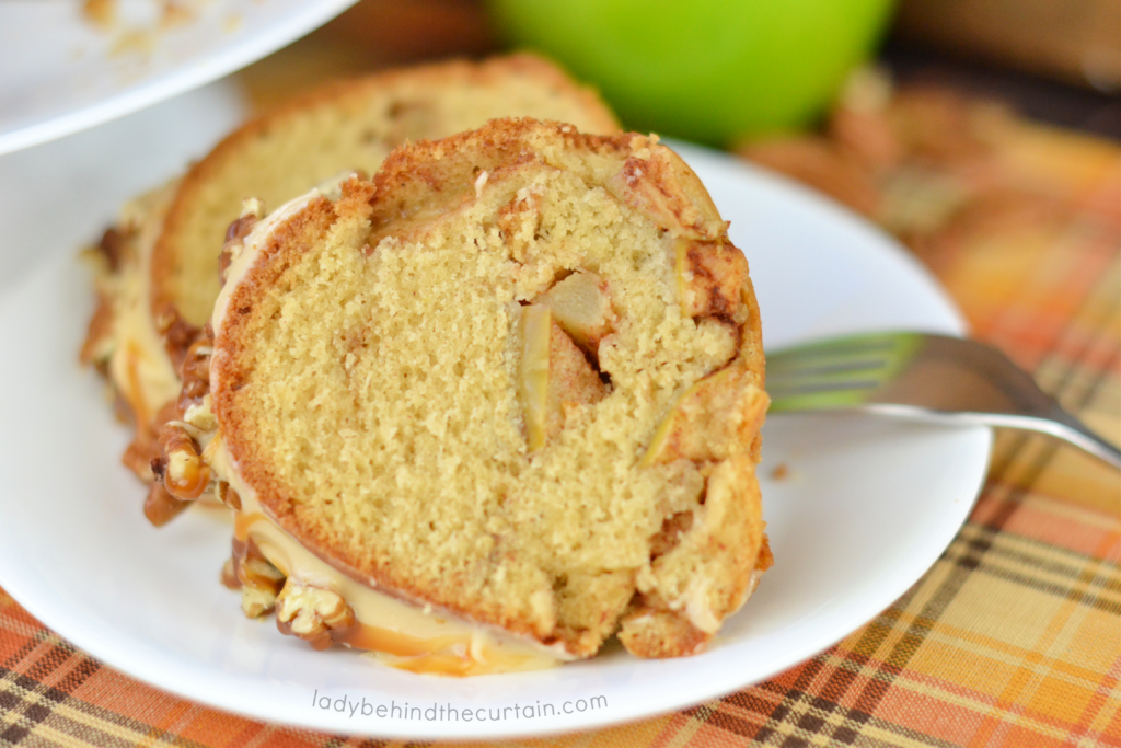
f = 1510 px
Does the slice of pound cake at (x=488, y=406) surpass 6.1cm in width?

yes

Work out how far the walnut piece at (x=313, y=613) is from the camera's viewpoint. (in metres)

~0.23m

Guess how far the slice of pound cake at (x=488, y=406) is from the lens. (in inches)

~9in

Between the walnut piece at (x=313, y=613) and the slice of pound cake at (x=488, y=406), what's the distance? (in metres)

~0.04m

